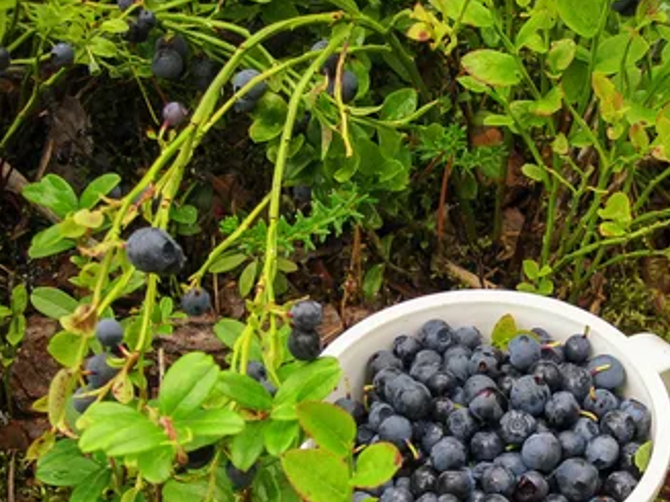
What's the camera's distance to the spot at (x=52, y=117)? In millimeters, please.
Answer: 595 mm
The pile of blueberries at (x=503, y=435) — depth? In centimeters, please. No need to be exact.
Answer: 46 cm
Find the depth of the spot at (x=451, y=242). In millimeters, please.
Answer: 607 mm
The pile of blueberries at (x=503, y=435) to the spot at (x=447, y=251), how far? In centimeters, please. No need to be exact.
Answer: 16 cm
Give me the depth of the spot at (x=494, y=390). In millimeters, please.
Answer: 465 mm
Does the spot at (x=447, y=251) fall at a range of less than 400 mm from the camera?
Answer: no
